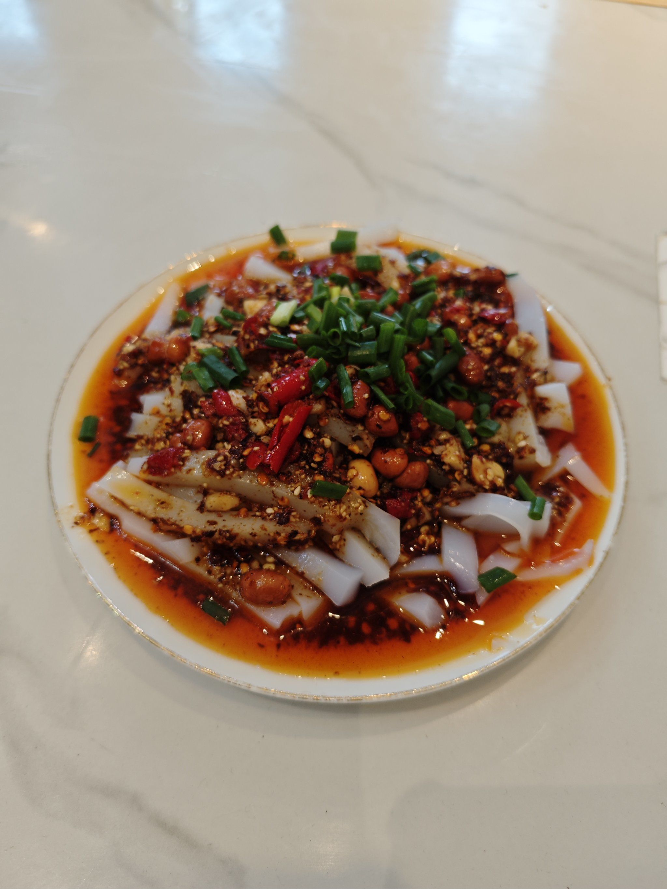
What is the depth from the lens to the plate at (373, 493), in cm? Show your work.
Edge pixels: (46, 461), (627, 461)
Real span parallel to the image plane: about 23.0 cm
Apparent span = 627 - 46 = 581 px
Focal length: about 640 px
Depth = focal length * real span / apparent span = 640 * 23.0 / 581 = 25.3 cm
